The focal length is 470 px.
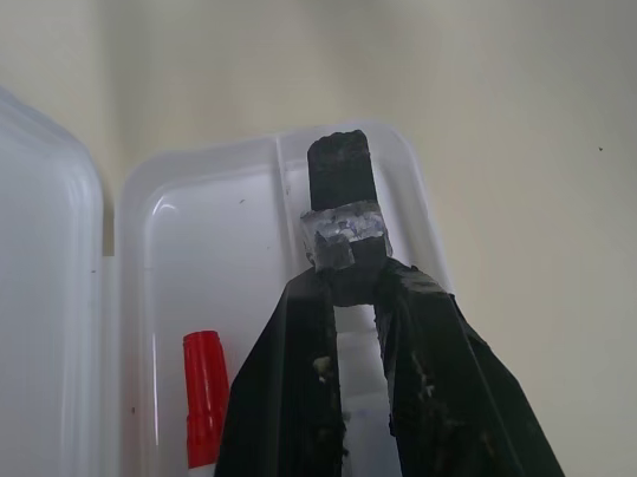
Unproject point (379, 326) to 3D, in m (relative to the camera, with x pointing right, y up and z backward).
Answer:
(0.012, -0.018, -0.095)

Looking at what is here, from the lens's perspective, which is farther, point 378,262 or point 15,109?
point 15,109

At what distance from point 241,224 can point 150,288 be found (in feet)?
0.108

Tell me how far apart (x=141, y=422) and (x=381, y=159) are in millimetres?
104

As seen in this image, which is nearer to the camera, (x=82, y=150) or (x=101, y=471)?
(x=101, y=471)

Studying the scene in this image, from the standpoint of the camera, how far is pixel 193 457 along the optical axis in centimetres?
11.8

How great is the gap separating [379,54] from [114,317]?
0.124 meters

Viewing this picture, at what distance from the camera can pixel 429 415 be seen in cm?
6.3

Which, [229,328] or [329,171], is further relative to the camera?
[229,328]

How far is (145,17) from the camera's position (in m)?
0.179

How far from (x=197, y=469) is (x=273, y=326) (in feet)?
0.214

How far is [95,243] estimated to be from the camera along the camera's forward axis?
143mm

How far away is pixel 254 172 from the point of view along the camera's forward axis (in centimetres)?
15.1

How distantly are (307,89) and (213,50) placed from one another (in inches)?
1.59

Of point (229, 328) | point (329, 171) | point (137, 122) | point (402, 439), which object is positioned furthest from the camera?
point (137, 122)

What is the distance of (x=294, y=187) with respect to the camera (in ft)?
0.484

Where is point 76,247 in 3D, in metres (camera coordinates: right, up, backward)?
(-0.075, -0.003, -0.144)

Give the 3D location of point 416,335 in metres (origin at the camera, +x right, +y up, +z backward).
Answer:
(0.015, -0.015, -0.071)

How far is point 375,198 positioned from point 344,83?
0.252 ft

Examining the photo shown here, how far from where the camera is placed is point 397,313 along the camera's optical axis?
79 millimetres

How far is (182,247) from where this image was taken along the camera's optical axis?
0.467 ft

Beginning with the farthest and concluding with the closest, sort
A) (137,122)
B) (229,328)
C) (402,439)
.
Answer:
(137,122)
(229,328)
(402,439)

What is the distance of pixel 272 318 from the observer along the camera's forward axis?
79mm
